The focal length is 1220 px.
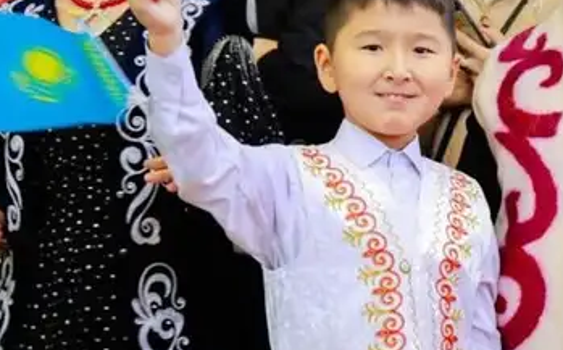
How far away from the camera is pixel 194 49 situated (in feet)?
5.73

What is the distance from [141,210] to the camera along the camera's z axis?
5.58 feet

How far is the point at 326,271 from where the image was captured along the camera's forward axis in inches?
61.3

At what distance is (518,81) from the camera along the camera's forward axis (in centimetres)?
172

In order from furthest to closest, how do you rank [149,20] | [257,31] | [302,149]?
1. [257,31]
2. [302,149]
3. [149,20]

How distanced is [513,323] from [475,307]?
2.4 inches

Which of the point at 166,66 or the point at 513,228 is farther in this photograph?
the point at 513,228

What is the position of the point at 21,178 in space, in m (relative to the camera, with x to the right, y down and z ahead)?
(-0.36, 0.00, 1.75)

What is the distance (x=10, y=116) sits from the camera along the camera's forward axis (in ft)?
4.96

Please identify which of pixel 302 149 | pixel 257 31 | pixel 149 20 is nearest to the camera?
pixel 149 20

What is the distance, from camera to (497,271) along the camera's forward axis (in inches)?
65.6

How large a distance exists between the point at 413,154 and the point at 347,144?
9cm

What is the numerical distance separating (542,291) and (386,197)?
0.81 ft

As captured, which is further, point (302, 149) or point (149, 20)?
point (302, 149)

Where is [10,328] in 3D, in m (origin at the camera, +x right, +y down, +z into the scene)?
(-0.37, 0.21, 1.74)

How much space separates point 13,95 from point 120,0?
1.04ft

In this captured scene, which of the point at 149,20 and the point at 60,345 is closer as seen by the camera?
the point at 149,20

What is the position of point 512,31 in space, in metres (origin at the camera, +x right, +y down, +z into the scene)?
(0.39, -0.24, 2.01)

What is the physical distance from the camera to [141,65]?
1.70 m

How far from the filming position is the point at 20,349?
171cm

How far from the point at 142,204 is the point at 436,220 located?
16.0 inches

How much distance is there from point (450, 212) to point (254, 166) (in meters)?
0.28

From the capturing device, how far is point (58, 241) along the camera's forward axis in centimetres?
171
